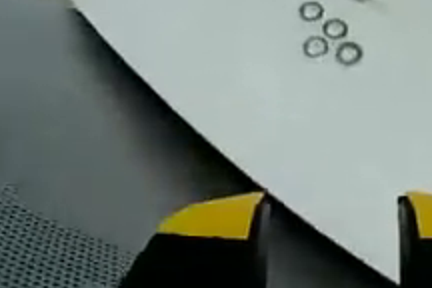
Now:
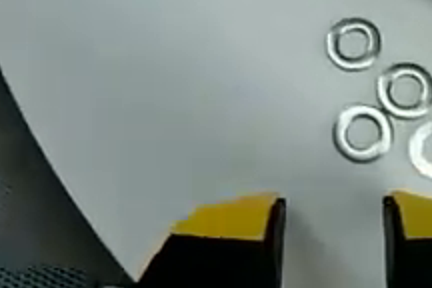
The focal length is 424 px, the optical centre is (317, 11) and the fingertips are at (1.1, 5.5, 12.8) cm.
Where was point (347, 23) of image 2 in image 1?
[307, 4]
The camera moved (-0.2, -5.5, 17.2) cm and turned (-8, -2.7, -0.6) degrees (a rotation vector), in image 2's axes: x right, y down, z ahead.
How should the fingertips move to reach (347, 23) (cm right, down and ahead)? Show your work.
Match in image 1: (307, 4)
Lens distortion: small
Without the rotation = (307, 4) rotated by (8, 2.7, 0.6) degrees = (327, -56)
Parallax in y = -56 - 23 = -79 px
Pixels from centre = -56 - 11 = -67 px
Depth = (focal length · move down - pixels from centre · move ahead) / parallax = (424 · (-5.5) - (-67) · 17.2) / (-79) = (-2332 - (-1152.4)) / (-79) = -1179.6 / (-79) = 14.9 cm
Right of the camera = (x - centre x) · depth / focal length = (347 - 317) · 14.9 / 424 = 1.1 cm
Down from the camera = (y - centre y) · depth / focal length = (23 - 11) · 14.9 / 424 = 0.4 cm
Offset = (right, down, depth) - fingertips = (1.1, 0.4, 14.9) - (1.1, 5.5, 12.8) = (0.0, -5.1, 2.1) cm
Between the fingers? no
